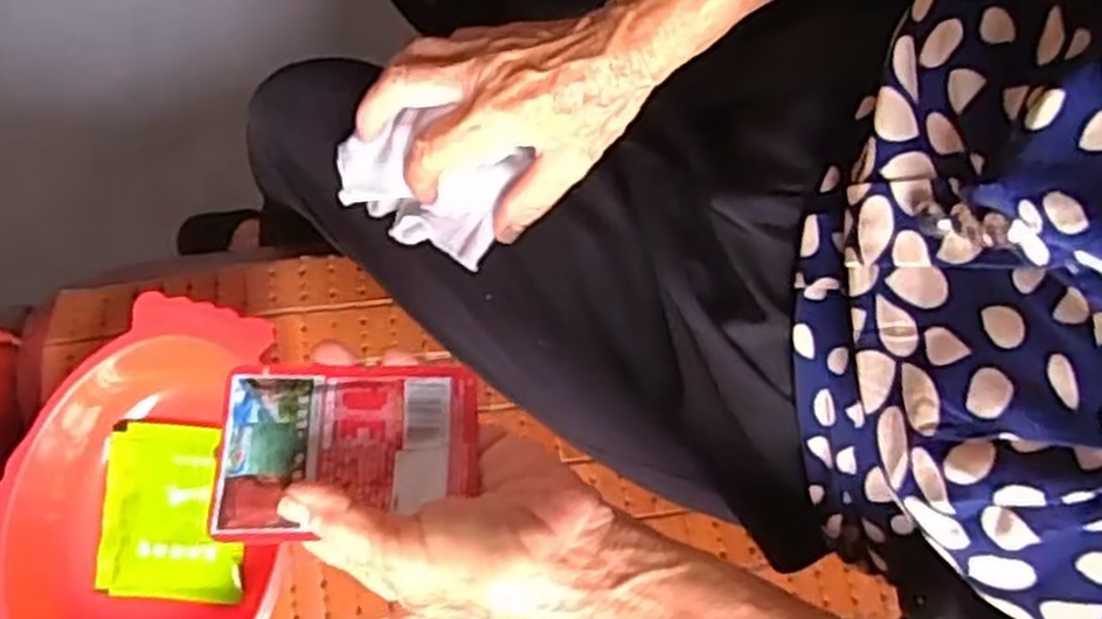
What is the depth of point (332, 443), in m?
0.361
